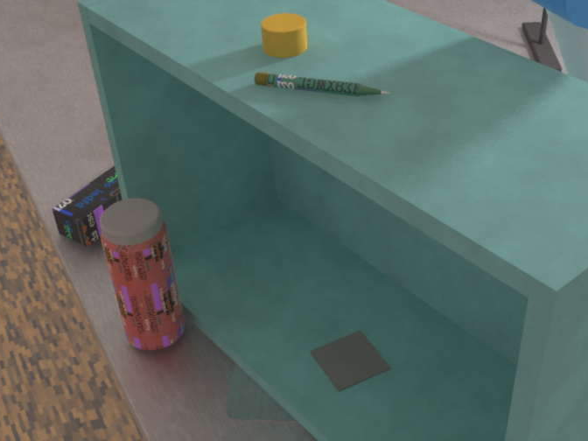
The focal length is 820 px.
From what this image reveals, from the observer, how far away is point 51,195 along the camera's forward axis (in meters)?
1.044

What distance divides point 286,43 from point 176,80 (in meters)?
0.227

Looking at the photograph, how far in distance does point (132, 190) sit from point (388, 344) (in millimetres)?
299

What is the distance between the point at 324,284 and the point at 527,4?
805 mm

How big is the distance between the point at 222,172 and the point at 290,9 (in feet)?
0.863

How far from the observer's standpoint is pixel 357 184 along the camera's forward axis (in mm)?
503

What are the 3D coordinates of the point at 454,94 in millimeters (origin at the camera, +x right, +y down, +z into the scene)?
(110, -87, 563)

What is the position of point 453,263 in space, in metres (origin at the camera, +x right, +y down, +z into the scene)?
(0.149, 0.040, 0.767)

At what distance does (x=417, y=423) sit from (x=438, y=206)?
31.1 cm

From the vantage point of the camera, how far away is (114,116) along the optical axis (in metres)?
0.783

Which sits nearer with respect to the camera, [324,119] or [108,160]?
[324,119]

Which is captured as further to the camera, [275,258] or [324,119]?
[275,258]

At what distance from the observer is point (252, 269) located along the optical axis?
34.84 inches

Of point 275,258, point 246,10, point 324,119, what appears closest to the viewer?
point 324,119

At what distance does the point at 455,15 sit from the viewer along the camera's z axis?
4.599ft

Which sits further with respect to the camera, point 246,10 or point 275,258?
point 275,258

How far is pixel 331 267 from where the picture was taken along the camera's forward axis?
2.891ft

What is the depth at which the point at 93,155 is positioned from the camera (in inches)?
43.80

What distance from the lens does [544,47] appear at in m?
1.265

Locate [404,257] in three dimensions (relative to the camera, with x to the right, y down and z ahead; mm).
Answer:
(111, 37, 826)

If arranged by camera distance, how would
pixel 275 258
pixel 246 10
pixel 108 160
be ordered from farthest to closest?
1. pixel 108 160
2. pixel 275 258
3. pixel 246 10

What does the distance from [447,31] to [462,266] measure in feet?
0.743

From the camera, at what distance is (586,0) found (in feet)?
1.888
